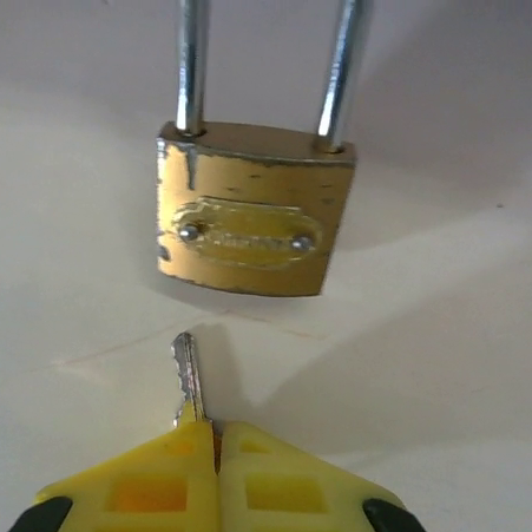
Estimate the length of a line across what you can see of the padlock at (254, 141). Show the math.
Real size ~ 2.9 cm
Edge pixels: (161, 133), (355, 151)
Size in pixels = sqrt((355 - 161)**2 + (151 - 133)**2) = 195 px
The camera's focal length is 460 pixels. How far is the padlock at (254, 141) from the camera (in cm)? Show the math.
Distance = focal length * real size / size in pixels = 460 * 2.9 / 195 = 6.8 cm
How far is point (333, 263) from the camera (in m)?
0.090
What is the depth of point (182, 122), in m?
0.069
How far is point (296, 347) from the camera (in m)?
0.093
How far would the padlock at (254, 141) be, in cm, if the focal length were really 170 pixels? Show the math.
Distance = focal length * real size / size in pixels = 170 * 2.9 / 195 = 2.5 cm
